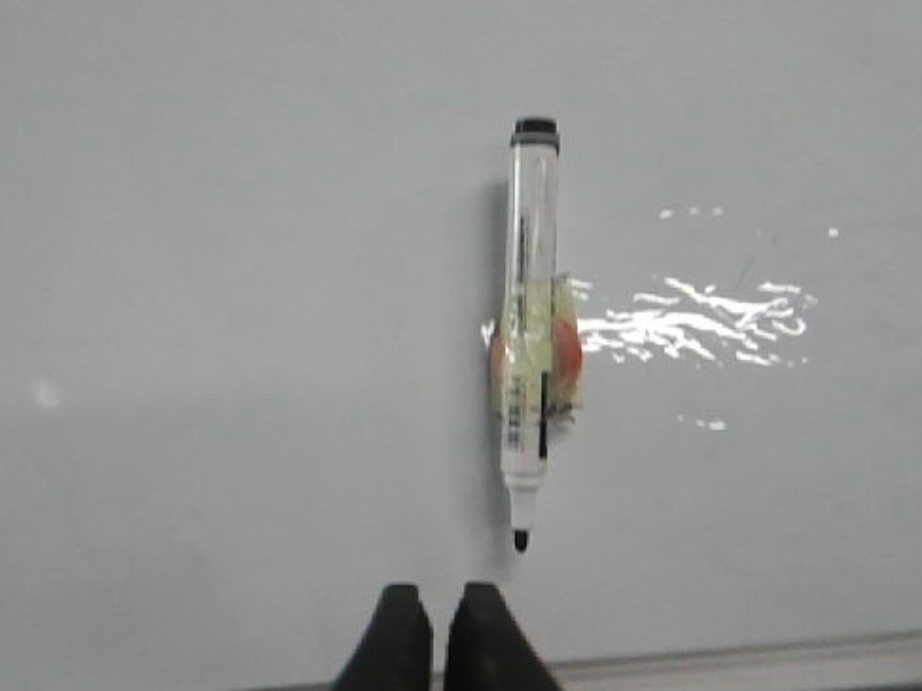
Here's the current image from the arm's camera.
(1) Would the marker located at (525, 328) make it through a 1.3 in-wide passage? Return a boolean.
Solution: True
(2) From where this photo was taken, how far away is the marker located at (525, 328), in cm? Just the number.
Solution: 28.4
